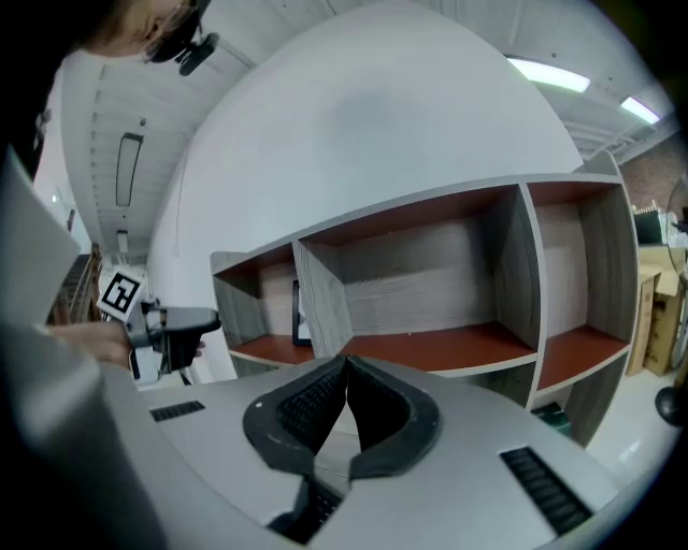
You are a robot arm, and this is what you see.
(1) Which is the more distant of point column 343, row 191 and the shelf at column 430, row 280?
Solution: point column 343, row 191
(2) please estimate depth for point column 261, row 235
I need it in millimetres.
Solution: about 458 mm
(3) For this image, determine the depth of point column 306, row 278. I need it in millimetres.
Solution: about 243 mm
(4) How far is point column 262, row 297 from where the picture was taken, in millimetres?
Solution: about 470 mm
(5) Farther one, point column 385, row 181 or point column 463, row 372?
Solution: point column 385, row 181
